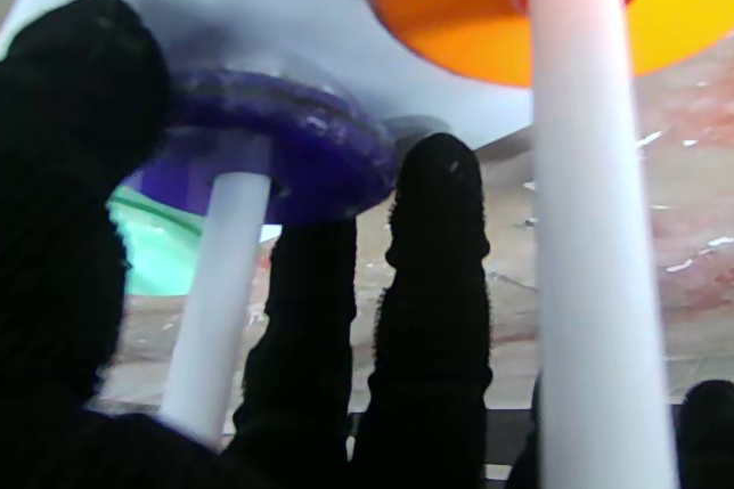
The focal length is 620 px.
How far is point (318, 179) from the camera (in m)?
0.12
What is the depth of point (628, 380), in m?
0.06
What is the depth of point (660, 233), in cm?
23.2
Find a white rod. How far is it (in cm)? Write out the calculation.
Location: (213, 320)
Endpoints: (187, 301), (245, 313)
Span in the image = √((245 - 187)² + (313 - 301)²) = 59 px
True span ≈ 1.0 cm
Depth = focal length × true span / span in the image = 620 × 1.0 / 59 = 10.5 cm
